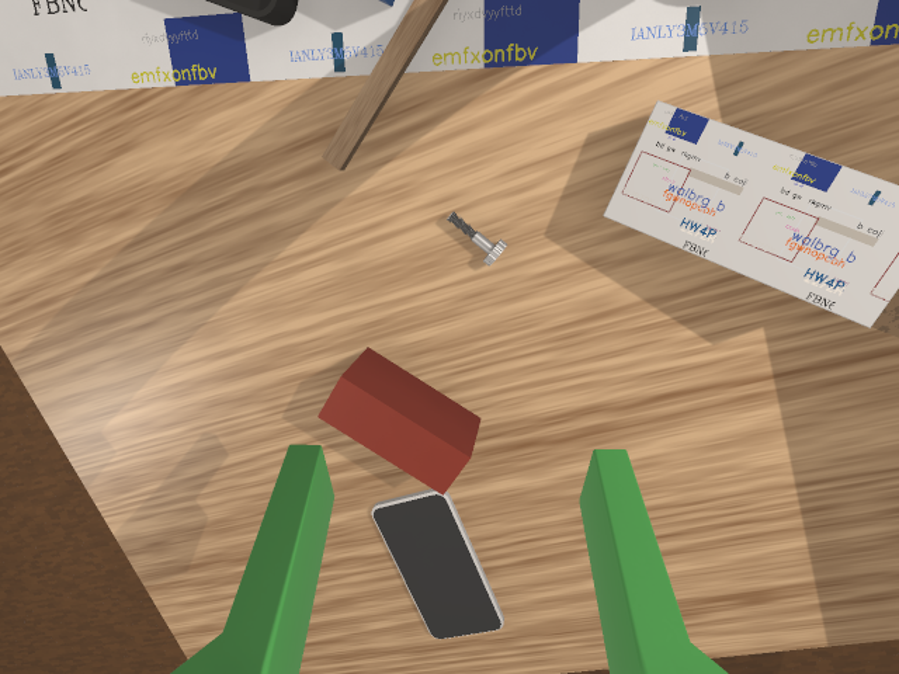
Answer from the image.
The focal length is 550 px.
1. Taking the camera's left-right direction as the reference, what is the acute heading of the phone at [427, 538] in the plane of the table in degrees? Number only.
68
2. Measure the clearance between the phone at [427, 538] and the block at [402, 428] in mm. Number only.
36
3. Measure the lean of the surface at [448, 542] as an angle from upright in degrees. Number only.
90
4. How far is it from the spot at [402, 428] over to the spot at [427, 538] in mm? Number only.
140
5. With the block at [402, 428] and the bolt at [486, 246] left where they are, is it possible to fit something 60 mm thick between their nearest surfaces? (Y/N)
Y
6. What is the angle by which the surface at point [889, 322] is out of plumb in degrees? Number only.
90
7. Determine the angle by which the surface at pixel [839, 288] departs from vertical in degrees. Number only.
77
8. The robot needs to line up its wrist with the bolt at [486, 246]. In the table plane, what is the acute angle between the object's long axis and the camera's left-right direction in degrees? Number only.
38
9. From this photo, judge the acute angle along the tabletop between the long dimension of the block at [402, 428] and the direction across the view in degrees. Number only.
31
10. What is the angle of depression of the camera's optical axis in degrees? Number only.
68
